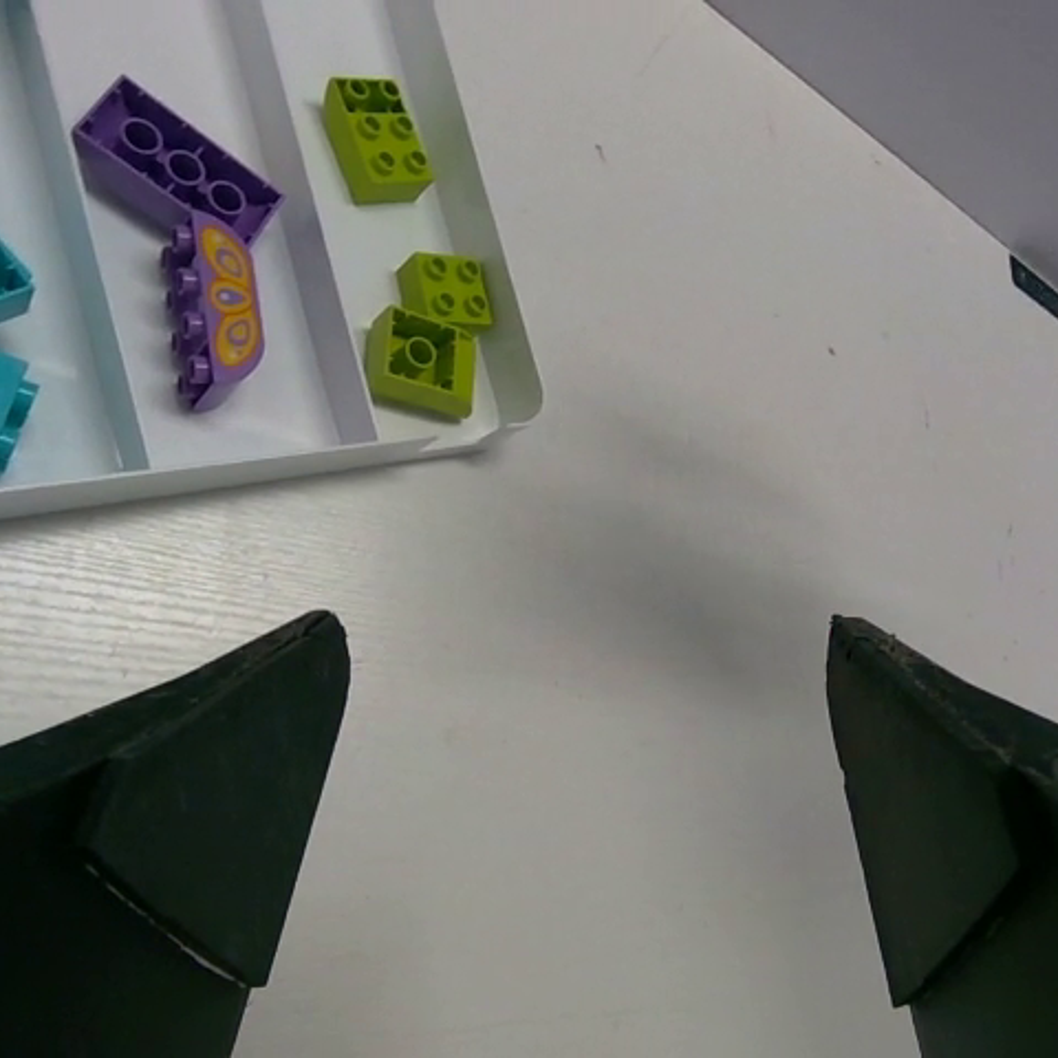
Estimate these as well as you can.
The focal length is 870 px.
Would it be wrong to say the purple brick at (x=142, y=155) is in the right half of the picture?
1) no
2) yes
2)
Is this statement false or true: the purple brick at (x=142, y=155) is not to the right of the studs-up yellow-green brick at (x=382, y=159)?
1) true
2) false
1)
